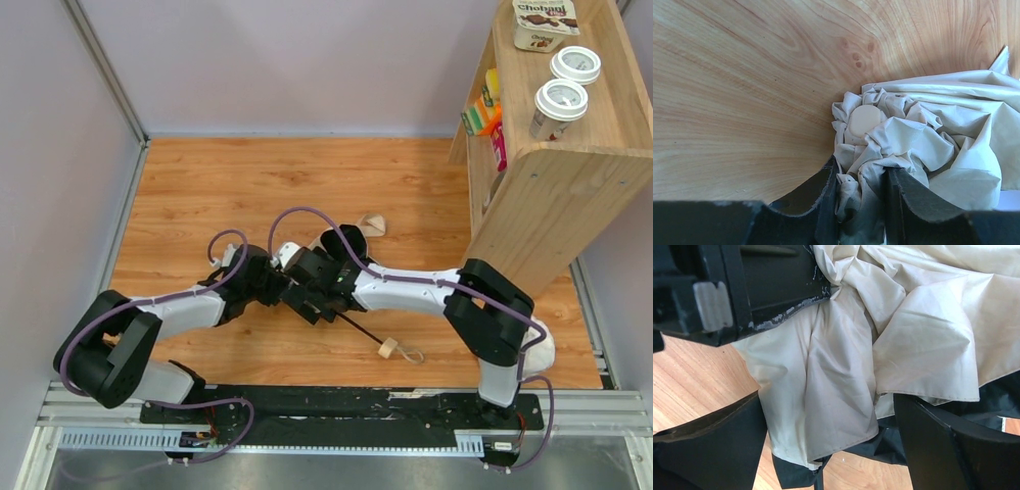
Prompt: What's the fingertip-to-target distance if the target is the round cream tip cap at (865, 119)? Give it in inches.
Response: Roughly 1.1 inches.

